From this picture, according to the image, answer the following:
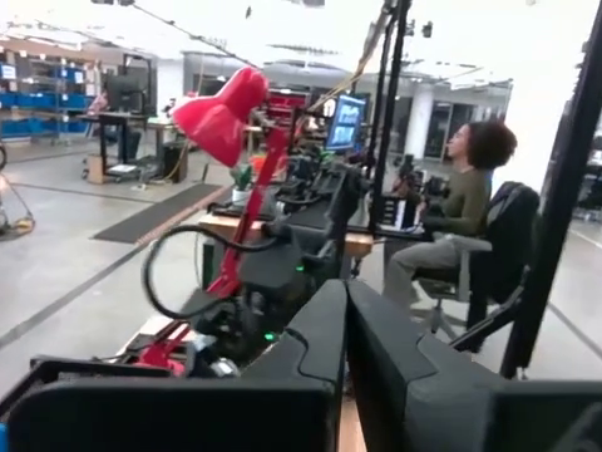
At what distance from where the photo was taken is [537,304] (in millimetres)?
696

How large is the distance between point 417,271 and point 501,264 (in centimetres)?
41.2

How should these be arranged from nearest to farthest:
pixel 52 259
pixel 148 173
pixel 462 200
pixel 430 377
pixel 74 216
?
pixel 430 377
pixel 462 200
pixel 52 259
pixel 74 216
pixel 148 173

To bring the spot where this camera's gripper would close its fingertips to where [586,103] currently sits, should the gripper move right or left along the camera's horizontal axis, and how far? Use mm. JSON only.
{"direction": "right", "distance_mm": 418}

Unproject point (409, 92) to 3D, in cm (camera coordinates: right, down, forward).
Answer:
(133.0, -163.2, 492.3)

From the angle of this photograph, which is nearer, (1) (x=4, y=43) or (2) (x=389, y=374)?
(2) (x=389, y=374)

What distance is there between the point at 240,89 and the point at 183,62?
5129 mm

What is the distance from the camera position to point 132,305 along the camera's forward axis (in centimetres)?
274.1

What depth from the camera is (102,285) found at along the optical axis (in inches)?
117.22

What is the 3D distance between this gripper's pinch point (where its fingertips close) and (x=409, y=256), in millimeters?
2081

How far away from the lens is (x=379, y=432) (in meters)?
0.073

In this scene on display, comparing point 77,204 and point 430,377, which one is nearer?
point 430,377

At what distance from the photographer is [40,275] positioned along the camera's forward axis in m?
3.036

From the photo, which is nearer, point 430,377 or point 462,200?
point 430,377

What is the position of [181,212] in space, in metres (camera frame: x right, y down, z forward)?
(-1.391, -0.153, 4.782)

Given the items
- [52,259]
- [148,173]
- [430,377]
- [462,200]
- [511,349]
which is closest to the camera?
[430,377]

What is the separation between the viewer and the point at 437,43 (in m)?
4.596

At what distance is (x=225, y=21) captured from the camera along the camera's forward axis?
4888 mm

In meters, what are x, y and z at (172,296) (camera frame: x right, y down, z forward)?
(-0.899, 0.498, 2.871)

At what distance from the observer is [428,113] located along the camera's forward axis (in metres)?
4.929

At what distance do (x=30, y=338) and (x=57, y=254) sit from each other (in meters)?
1.300

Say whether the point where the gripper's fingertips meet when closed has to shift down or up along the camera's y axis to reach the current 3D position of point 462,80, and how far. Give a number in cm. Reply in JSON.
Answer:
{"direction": "up", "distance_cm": 173.0}

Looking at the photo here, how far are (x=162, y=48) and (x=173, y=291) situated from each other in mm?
3460

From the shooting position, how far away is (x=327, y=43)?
483.9 centimetres

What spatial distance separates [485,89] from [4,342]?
509.3 cm

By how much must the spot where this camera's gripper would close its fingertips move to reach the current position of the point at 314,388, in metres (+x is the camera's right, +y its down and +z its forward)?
(-0.012, -0.006, -0.074)

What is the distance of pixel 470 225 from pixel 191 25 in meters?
4.400
